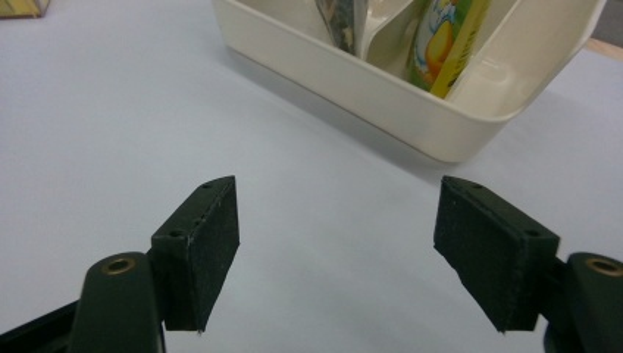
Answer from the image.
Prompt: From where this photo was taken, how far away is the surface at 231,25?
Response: Depth: 227 millimetres.

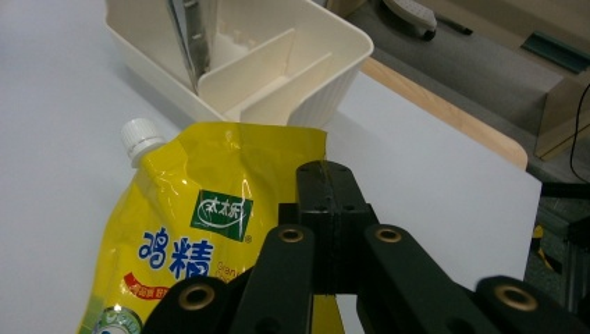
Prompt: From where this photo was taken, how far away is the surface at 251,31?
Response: Depth: 354 millimetres.

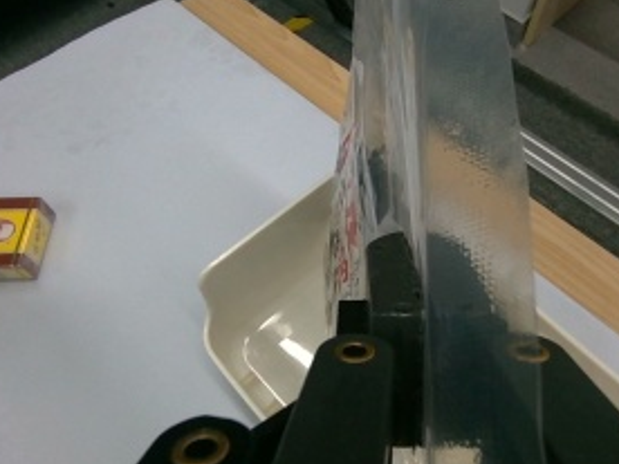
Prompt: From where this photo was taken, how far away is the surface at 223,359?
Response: Depth: 313 millimetres.

